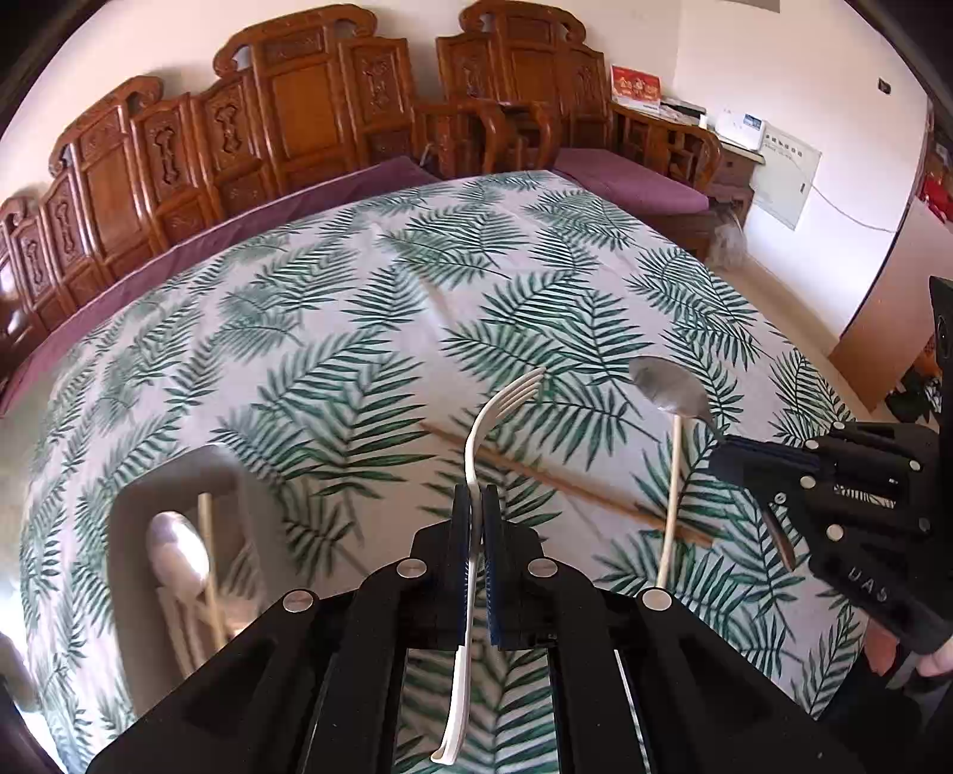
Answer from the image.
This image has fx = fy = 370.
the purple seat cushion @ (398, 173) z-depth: 86.5 cm
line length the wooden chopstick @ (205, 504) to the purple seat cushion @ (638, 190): 107.2 cm
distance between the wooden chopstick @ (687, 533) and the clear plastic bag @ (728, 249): 166.4 cm
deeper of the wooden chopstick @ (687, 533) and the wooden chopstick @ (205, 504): the wooden chopstick @ (687, 533)
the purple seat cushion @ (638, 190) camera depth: 79.1 cm
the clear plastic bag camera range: 125.8 cm
